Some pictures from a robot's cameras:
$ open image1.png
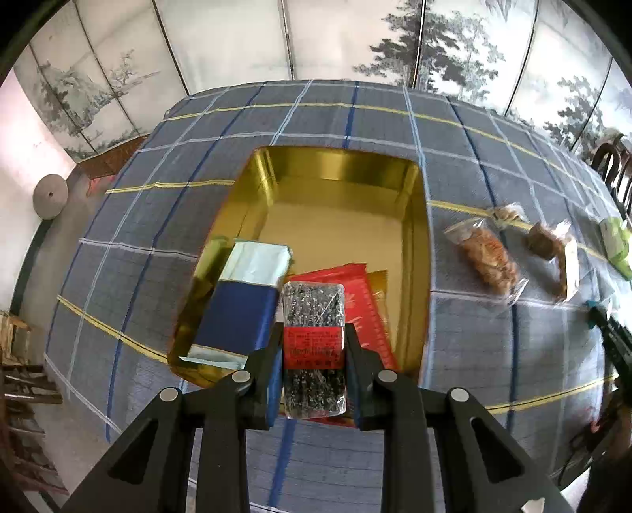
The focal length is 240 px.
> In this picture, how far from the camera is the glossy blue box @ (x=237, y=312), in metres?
About 0.173 m.
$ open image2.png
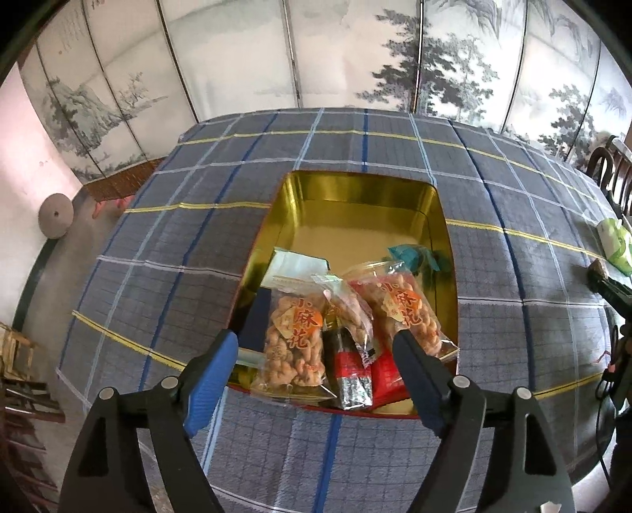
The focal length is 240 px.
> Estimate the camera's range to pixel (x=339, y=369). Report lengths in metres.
About 0.151 m.
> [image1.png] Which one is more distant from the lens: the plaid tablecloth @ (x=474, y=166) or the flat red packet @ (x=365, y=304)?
The plaid tablecloth.
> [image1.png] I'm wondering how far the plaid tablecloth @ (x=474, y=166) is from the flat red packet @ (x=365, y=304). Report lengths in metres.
About 0.285 m.
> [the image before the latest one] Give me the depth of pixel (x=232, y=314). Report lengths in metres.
About 0.171 m.
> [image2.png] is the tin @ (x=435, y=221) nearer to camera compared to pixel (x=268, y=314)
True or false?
False.
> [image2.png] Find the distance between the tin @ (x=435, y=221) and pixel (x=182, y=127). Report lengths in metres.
About 1.256 m.
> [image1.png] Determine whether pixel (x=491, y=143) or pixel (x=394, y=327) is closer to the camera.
Pixel (x=394, y=327).
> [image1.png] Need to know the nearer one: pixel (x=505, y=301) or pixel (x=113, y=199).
Pixel (x=505, y=301).
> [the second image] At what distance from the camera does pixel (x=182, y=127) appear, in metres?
About 0.944 m.
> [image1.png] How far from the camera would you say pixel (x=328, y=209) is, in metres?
About 0.252 m.
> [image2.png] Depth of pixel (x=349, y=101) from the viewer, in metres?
About 0.833 m.
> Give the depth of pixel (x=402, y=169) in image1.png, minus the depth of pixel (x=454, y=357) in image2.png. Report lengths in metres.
0.081 m.
